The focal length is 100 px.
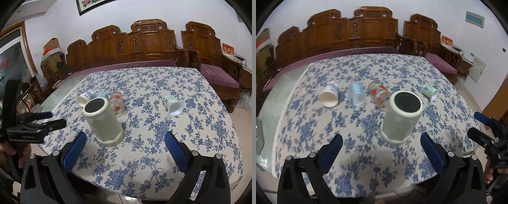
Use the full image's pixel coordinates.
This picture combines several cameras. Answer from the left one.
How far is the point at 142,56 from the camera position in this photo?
4.133 ft

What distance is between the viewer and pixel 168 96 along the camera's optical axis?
0.330 m

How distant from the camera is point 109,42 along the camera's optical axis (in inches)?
51.16

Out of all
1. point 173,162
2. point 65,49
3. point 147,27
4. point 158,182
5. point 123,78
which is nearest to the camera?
point 158,182

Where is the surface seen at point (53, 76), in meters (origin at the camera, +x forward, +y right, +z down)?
(1.493, -1.454, -0.601)

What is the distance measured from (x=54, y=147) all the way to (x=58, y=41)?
7.946 ft

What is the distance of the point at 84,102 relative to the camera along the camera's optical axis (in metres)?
0.451

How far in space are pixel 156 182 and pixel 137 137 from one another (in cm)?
15.3

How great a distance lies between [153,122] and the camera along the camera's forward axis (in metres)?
0.319

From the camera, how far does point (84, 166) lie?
232mm

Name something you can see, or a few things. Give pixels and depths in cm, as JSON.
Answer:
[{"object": "green-labelled pot", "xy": [174, 105], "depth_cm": 29.2}]

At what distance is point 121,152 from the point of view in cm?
25.6

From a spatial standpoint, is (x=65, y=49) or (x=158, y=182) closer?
(x=158, y=182)

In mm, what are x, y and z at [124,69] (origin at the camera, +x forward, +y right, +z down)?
(778, -6, -308)

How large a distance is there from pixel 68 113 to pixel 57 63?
185.8 centimetres

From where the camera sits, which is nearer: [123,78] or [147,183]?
[147,183]

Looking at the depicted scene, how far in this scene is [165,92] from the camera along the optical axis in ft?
1.401

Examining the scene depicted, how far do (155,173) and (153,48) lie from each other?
141.1 centimetres
